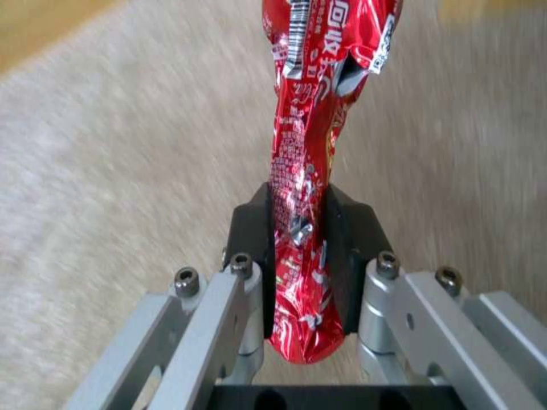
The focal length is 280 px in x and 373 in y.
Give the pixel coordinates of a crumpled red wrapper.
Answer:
[307, 114]

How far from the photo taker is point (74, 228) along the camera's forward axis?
11.74 inches

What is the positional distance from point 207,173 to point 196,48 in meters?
0.17

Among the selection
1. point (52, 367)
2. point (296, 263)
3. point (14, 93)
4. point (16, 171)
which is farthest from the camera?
point (14, 93)

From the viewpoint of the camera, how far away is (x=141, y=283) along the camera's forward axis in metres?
0.25

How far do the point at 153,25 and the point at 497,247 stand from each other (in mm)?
480

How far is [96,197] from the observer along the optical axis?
0.31 metres

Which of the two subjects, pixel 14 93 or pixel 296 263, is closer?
pixel 296 263

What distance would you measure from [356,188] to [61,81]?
461mm

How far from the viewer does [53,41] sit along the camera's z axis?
46.4cm

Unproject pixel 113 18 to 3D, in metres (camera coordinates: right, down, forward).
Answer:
(-0.274, -0.237, 0.466)

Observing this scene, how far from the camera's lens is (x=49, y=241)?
0.979ft

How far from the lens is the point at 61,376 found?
23.4cm

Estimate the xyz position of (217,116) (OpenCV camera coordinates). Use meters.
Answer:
(-0.065, -0.076, 0.317)

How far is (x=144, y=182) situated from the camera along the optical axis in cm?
30.2

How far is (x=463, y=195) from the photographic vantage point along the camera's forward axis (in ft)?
0.72

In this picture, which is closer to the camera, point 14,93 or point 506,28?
point 506,28

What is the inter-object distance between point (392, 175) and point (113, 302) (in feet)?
0.87
